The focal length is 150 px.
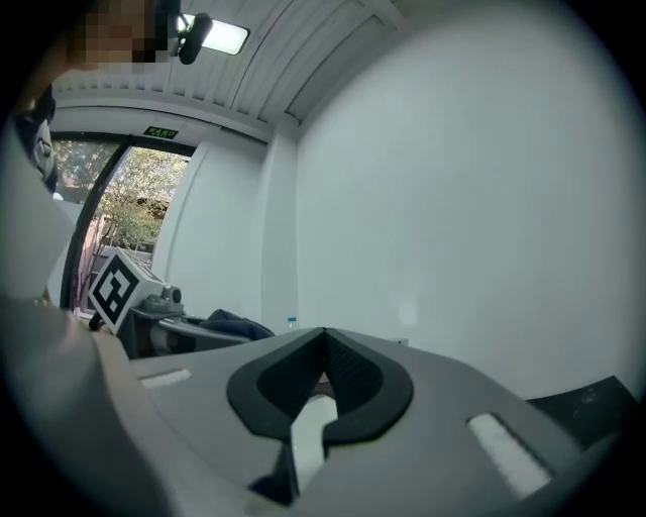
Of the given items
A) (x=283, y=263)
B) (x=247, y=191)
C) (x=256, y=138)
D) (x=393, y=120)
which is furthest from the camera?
(x=256, y=138)

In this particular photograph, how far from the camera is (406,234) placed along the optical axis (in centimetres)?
39.2

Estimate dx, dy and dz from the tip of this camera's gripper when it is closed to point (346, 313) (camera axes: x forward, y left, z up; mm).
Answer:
(407, -84, -154)

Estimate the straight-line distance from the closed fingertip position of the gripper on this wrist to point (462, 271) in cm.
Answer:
35.0

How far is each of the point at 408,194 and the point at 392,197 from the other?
54 millimetres

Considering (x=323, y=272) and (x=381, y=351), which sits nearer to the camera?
(x=381, y=351)

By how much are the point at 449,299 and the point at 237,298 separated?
40.14 inches

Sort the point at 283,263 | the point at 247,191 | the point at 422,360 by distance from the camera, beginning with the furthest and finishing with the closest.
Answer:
the point at 247,191
the point at 283,263
the point at 422,360

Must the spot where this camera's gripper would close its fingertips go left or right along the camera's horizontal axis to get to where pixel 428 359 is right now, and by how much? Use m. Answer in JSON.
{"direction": "right", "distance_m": 0.054}

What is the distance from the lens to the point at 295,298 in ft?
2.474

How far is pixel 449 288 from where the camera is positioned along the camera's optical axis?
28.4cm

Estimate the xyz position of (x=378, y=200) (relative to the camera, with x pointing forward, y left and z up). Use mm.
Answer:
(480, -179, 184)

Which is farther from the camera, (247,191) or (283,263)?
(247,191)

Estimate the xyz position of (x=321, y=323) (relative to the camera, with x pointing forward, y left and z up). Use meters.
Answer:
(0.603, 0.014, -0.287)

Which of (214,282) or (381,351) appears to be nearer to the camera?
(381,351)

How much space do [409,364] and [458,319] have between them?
33.9cm

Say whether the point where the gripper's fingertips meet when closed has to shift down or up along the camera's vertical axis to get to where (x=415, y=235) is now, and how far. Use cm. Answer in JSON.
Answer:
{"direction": "up", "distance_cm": 10.4}

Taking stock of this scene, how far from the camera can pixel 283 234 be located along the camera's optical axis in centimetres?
83.0

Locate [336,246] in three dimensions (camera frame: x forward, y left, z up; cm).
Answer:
(60.4, -4.7, 3.3)

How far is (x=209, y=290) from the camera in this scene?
2.524 ft

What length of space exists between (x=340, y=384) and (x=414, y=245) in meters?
0.384

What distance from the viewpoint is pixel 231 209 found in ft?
3.242

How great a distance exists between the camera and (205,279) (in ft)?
2.536

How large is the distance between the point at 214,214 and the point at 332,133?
93.5cm

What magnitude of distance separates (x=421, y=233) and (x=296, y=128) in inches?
62.96

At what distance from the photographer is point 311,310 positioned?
0.666 metres

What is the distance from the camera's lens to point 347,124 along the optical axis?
26.22 inches
